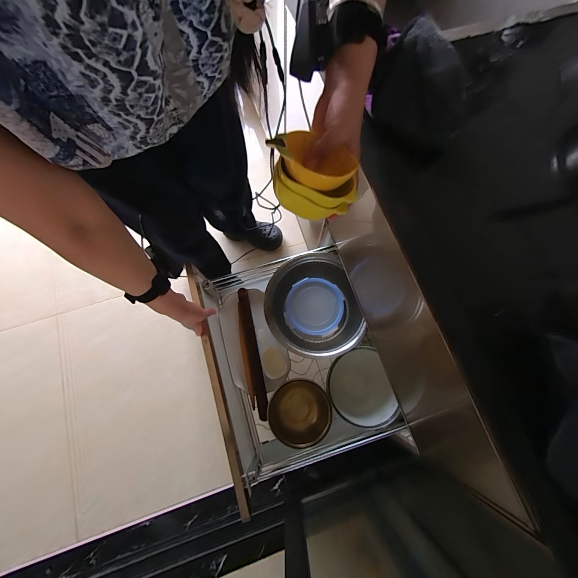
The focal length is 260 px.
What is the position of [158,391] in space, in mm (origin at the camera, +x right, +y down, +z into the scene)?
(-487, 385, 983)

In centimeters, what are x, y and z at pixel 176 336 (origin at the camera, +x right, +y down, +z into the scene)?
(-43.3, 18.5, 101.4)

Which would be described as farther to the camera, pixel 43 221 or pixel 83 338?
pixel 83 338

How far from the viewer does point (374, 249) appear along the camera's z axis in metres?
0.772

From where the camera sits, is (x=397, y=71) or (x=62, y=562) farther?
(x=62, y=562)

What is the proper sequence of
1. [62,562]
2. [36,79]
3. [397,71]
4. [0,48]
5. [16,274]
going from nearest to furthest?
[0,48] → [36,79] → [397,71] → [62,562] → [16,274]

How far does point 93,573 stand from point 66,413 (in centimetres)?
52.1

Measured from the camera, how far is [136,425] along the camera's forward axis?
0.960 meters

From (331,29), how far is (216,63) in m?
0.134

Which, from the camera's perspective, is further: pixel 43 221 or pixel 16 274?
pixel 16 274

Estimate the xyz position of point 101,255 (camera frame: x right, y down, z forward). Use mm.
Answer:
(-243, -43, 339)

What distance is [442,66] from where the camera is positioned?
1.004 ft

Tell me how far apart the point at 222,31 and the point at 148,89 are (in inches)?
4.08

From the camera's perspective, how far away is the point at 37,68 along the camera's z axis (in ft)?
0.583

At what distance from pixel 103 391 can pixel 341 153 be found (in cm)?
114.8

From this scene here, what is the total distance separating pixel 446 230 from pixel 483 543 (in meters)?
0.851

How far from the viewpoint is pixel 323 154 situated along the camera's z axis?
30.6cm

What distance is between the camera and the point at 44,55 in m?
0.170

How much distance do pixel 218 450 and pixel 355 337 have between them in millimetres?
627

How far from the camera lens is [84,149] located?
251 millimetres

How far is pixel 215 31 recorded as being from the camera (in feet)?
0.811

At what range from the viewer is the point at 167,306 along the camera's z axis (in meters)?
0.465

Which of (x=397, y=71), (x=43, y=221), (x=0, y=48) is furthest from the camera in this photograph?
(x=397, y=71)
